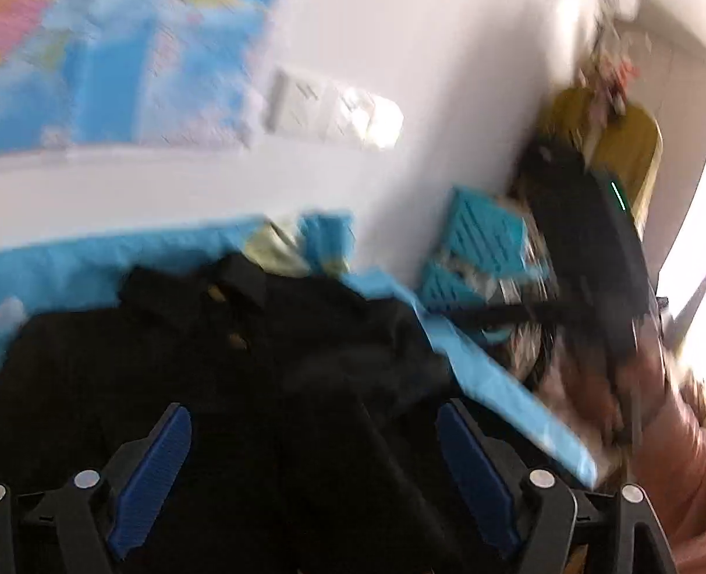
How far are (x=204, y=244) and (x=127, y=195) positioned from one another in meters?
0.117

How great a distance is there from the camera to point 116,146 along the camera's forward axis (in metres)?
0.280

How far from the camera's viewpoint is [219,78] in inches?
12.51

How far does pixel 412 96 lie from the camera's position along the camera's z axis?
1.758 ft

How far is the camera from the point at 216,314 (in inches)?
12.56

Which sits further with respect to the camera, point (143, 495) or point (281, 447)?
point (281, 447)

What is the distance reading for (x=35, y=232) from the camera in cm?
25.6

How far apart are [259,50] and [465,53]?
1.409 ft

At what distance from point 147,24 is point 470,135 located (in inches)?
26.08

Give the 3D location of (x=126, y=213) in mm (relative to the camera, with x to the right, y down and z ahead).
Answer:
(-245, -84, 331)

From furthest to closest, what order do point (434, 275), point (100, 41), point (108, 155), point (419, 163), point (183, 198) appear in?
point (434, 275) > point (419, 163) > point (183, 198) > point (108, 155) > point (100, 41)

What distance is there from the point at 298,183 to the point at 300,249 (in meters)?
0.098

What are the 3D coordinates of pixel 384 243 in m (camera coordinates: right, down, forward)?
(0.064, -0.087, 0.715)

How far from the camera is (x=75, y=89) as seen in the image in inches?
8.41

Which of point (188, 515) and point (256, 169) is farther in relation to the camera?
point (256, 169)

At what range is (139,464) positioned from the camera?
69mm

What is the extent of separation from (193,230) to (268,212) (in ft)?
0.377

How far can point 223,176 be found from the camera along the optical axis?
398 mm

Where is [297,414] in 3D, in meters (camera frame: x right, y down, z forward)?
(-0.040, 0.096, 0.255)

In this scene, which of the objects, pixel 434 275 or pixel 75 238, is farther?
pixel 434 275

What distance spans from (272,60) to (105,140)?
20.6 centimetres

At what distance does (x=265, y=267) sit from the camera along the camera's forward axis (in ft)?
1.561

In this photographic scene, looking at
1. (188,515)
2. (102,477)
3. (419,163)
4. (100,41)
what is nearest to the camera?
(102,477)
